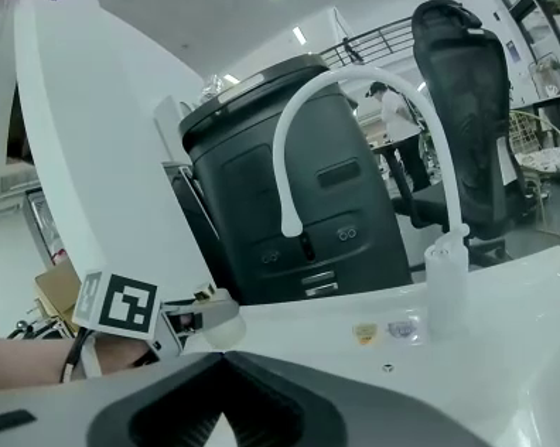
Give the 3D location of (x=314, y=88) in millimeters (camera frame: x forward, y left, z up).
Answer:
(241, -46, 159)

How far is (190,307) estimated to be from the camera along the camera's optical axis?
0.731 feet

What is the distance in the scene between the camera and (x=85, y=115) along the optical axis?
307mm

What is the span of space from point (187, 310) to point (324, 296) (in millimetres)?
500

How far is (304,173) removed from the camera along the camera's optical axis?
0.588 metres

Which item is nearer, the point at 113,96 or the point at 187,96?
the point at 113,96

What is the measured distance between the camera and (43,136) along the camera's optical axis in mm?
265

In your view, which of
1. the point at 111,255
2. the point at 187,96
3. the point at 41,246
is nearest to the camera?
the point at 111,255

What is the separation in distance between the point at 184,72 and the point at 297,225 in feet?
10.012

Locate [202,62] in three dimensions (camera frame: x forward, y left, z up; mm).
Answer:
(4062, 1517, 3672)

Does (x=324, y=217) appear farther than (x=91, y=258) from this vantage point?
Yes

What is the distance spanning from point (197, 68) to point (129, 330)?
5626 mm

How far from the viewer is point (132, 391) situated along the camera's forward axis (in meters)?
0.047

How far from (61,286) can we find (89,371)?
49.76 inches

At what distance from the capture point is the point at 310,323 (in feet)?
1.191

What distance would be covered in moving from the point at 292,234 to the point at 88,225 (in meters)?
0.343

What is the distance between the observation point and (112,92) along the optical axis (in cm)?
38.1

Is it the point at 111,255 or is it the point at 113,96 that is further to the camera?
the point at 113,96

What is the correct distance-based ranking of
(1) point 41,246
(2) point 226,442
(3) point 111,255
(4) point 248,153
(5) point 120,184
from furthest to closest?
(1) point 41,246, (4) point 248,153, (5) point 120,184, (3) point 111,255, (2) point 226,442

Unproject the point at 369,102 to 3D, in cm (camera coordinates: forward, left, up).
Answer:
(416.2, -189.9, 245.1)

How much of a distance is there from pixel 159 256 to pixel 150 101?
80.27 inches

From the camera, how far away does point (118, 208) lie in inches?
13.22

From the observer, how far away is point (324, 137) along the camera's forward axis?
0.574 m
